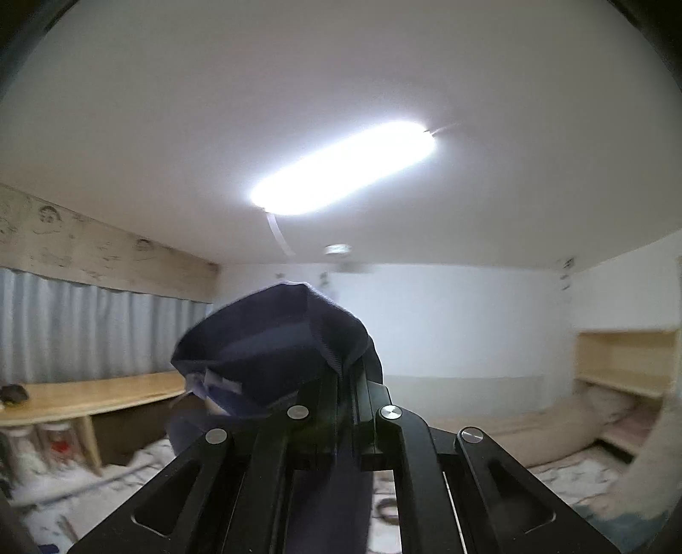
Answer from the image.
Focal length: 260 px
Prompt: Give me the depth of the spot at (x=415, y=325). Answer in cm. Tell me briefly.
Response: Somewhere near 127 cm.

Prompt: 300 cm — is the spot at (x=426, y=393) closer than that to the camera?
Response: yes

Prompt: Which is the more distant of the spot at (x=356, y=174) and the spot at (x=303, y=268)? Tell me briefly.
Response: the spot at (x=303, y=268)

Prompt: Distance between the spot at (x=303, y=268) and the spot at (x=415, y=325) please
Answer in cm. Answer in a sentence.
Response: The distance is about 67 cm.

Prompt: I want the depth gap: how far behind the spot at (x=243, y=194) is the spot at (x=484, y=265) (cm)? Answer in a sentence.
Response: It's 54 cm deeper.

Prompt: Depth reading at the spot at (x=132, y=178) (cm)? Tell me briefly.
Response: 50 cm.

